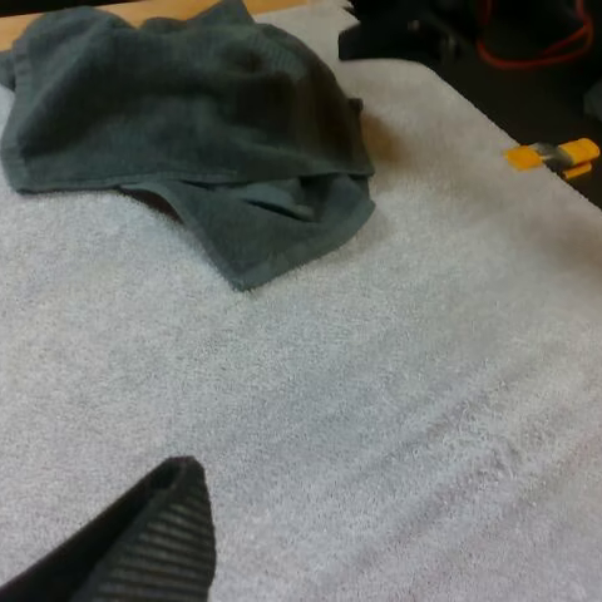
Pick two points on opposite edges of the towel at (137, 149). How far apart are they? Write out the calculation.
True size: about 27.5 cm
Edges: (1, 157), (361, 138)
Apparent size = sqrt((361 - 1)^2 + (157 - 138)^2) = 361 px
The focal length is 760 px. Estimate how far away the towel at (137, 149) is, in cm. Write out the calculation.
Distance from the camera = focal length * true size / apparent size = 760 * 27.5 / 361 = 57.9 cm
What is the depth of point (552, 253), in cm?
66.8
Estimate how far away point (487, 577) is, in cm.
43.9
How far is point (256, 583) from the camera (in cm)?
39.4
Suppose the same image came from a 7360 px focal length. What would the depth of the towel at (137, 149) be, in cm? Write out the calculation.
Distance from the camera = focal length * true size / apparent size = 7360 * 27.5 / 361 = 560.7 cm
